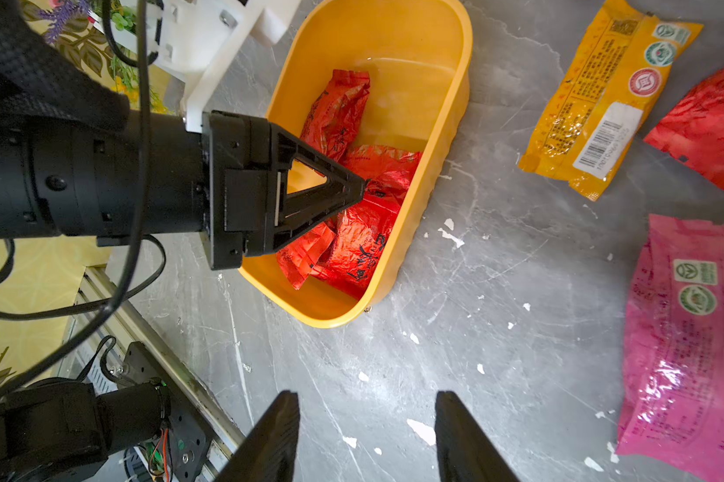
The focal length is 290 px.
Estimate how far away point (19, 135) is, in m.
0.111
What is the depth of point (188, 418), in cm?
34.7
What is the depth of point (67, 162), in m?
0.117
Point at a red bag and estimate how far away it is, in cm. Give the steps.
Location: (333, 121)
Edges: (316, 100), (360, 120)
Size in pixels = sqrt((360 - 316)**2 + (120 - 100)**2) = 48 px
True size ~ 4.5 cm
Depth = focal length * true size / size in pixels = 290 * 4.5 / 48 = 27.2 cm
